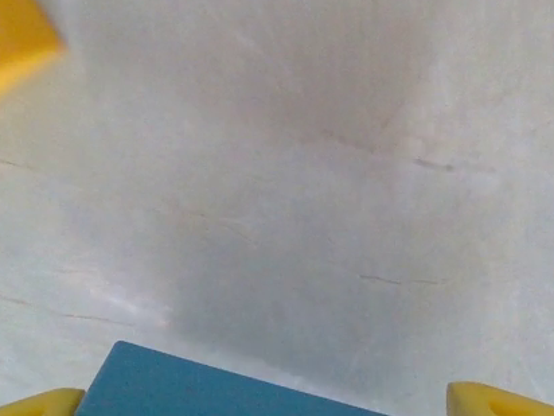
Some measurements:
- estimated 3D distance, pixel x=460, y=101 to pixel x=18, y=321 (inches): 4.4
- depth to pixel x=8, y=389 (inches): 5.2
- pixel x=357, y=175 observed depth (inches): 4.3
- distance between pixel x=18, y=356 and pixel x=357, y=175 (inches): 3.7
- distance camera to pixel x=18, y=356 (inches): 5.1
